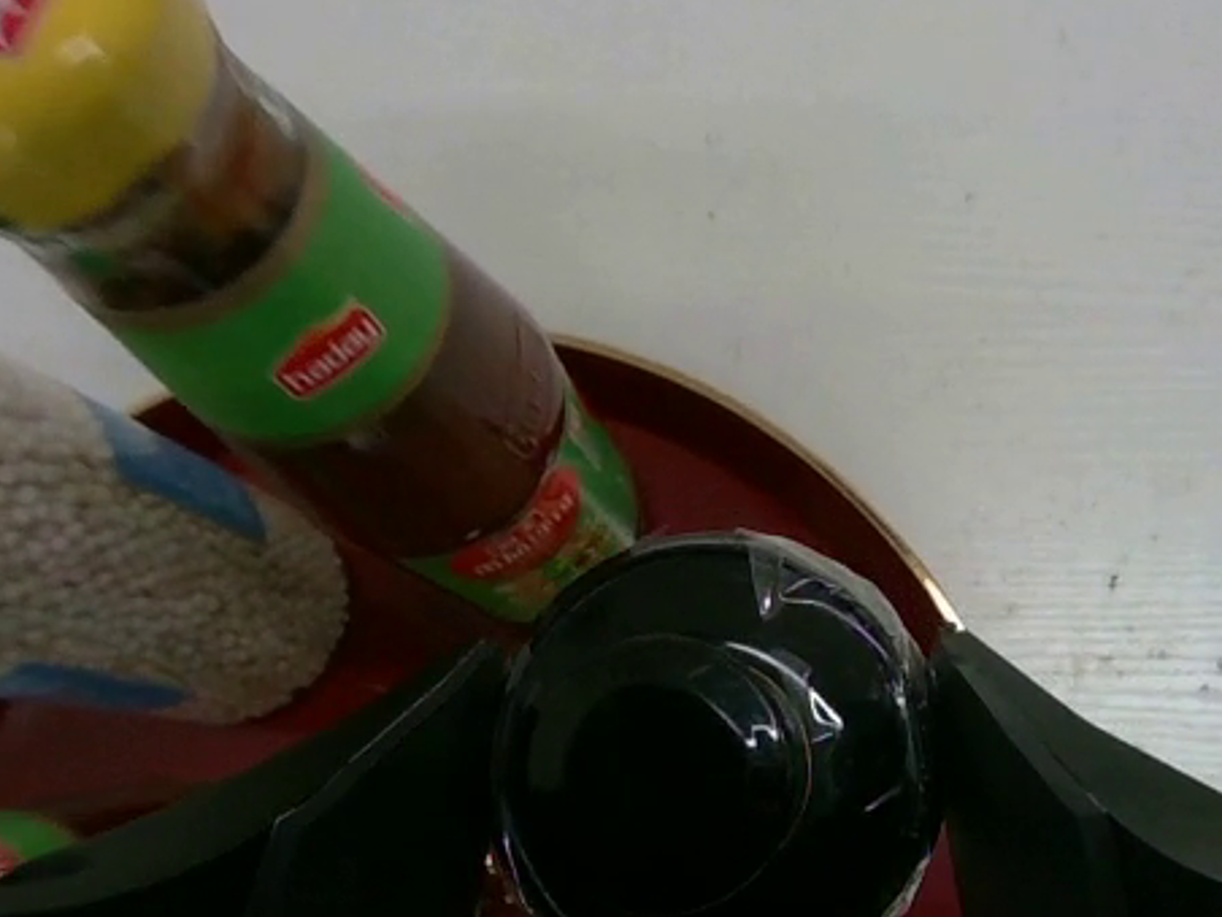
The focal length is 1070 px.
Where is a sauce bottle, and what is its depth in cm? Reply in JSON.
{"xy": [74, 109], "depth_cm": 9.1}
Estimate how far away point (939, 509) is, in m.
0.268
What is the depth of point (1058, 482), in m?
0.267
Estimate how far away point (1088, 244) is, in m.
0.284
